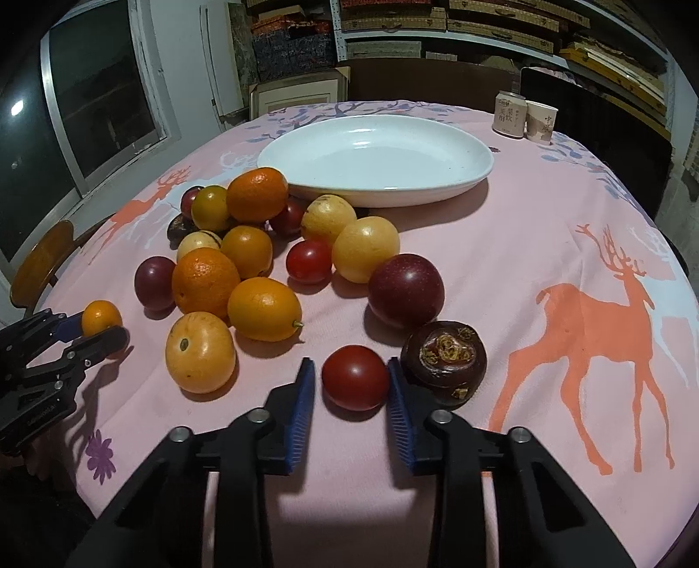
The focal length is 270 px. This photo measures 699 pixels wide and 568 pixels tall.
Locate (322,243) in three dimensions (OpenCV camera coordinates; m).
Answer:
(-0.019, -0.035, 0.171)

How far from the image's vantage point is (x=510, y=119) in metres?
0.35

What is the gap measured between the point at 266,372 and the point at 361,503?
0.08 metres

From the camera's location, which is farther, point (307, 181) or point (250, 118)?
point (250, 118)

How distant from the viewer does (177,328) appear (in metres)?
0.12

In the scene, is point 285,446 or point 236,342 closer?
point 285,446

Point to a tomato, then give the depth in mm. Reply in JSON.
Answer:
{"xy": [355, 378], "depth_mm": 107}

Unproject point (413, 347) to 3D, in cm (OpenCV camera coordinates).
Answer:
(2.8, 2.2, 11.8)

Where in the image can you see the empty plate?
[476,166]

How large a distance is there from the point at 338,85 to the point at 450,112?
3.169ft

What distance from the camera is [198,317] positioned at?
12.5cm

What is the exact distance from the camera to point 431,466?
62 millimetres

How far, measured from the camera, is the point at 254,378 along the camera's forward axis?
0.13 metres

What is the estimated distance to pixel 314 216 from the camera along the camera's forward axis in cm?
17.0

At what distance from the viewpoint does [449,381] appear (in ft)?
0.35

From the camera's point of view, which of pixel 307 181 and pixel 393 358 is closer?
pixel 393 358

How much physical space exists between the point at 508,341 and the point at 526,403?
37 mm

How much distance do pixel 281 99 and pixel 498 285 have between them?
1.63m

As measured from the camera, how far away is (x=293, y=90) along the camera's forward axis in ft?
3.79
